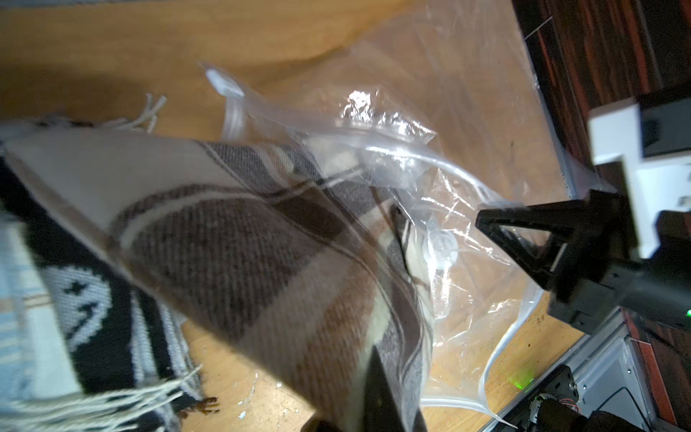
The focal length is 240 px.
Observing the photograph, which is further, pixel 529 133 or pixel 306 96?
pixel 529 133

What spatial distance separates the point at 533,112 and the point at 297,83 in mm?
492

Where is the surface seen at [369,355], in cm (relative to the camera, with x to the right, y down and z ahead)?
(0.7, 4.8, 8.8)

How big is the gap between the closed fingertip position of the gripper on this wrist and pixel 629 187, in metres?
0.187

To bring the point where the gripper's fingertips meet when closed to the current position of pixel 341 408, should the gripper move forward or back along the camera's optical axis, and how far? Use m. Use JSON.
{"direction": "back", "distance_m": 0.032}

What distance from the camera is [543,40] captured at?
507 millimetres

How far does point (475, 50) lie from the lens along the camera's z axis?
0.462 m

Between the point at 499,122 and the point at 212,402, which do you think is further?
the point at 499,122

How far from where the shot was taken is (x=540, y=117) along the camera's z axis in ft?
1.687

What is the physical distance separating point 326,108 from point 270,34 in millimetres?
118

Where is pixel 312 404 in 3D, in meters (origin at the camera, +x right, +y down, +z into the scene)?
(-0.009, 0.045, 0.062)

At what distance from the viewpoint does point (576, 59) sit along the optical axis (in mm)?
476

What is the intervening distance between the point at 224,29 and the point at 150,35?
82mm

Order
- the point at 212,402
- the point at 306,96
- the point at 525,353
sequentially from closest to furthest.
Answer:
1. the point at 212,402
2. the point at 306,96
3. the point at 525,353

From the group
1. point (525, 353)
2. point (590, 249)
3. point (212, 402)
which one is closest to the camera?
point (590, 249)

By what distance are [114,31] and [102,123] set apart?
3.98 inches

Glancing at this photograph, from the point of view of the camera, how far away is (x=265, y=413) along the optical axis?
299 millimetres

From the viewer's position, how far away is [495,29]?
485 millimetres

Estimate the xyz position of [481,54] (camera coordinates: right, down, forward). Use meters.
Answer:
(0.255, -0.291, 0.466)

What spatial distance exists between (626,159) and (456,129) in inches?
12.25

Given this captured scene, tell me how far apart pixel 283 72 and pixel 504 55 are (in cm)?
44.8

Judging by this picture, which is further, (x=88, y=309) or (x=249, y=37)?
(x=249, y=37)

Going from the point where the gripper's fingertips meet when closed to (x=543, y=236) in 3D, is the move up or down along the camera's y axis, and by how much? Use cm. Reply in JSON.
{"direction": "up", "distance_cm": 3.3}

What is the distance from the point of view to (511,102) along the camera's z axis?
48.6 cm

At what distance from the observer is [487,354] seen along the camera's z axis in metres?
0.417

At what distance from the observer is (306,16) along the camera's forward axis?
1.158 feet

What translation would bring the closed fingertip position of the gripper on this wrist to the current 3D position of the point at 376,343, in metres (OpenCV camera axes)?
(0.011, -0.002, 0.002)
